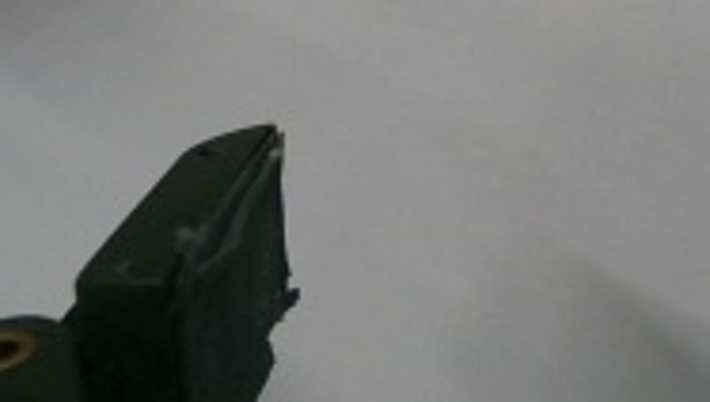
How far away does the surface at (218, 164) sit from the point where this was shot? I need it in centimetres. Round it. 9 cm
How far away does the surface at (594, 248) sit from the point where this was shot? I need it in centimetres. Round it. 13 cm
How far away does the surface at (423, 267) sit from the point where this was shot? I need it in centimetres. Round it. 14 cm
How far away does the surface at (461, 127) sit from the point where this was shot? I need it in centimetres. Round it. 15 cm
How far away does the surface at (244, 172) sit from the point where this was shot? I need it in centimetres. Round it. 9 cm
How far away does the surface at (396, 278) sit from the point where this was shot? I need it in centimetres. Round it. 14 cm
